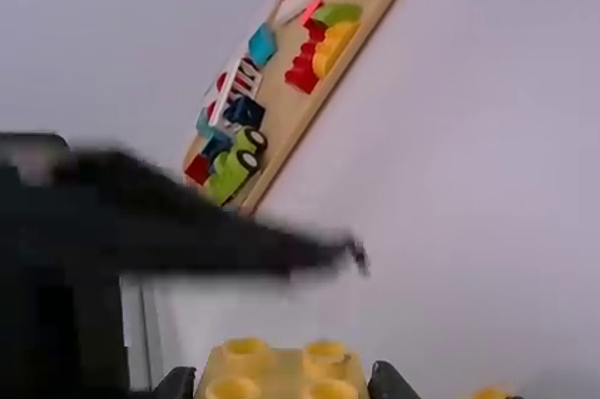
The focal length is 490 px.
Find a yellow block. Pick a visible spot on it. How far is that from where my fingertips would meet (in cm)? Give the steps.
Where the fingertips would meet: at (283, 392), depth ≈ 9.5 cm
Yellow block: at (341, 34), depth ≈ 45.0 cm
Forward = object depth − fingertip depth = 45.0 − 9.5 = 35.5 cm
Right of the fingertips ≈ 5.6 cm
Down from the fingertips ≈ -19.8 cm
Total distance = √(forward² + right² + down²) = √(35.5² + 5.6² + (-19.8)²) = 41.0 cm
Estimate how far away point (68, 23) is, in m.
0.714
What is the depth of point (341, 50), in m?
0.451
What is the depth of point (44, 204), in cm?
8.5
